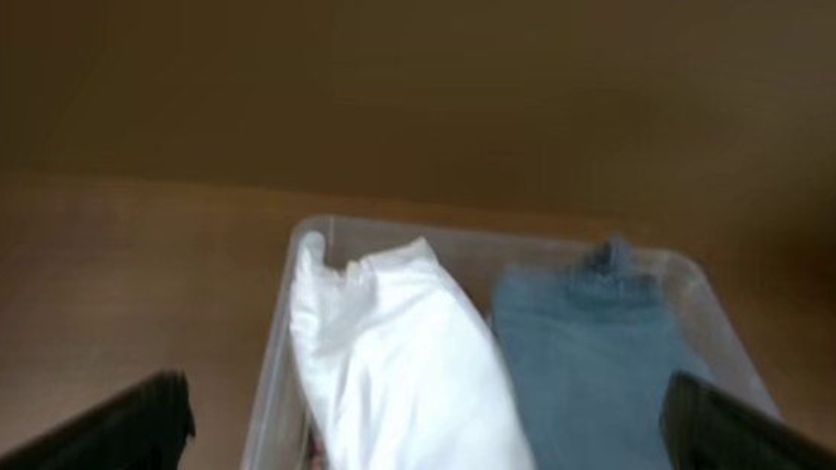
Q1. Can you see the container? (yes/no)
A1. Yes

